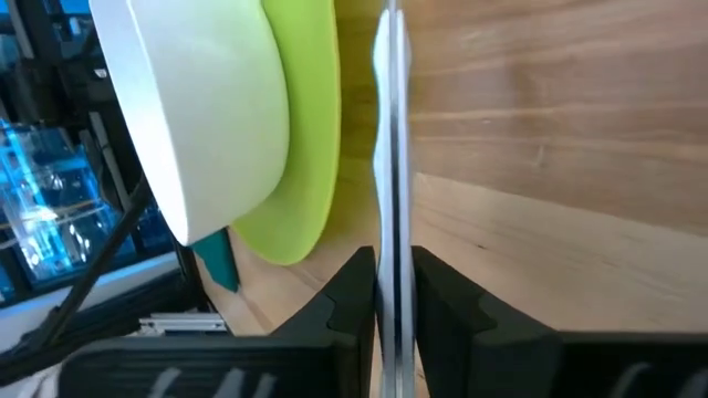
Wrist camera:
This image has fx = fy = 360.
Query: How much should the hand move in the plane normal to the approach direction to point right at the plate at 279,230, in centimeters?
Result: 6.2 centimetres to the left, 4.1 centimetres down
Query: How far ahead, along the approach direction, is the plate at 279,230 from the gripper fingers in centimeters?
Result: 10.7 centimetres
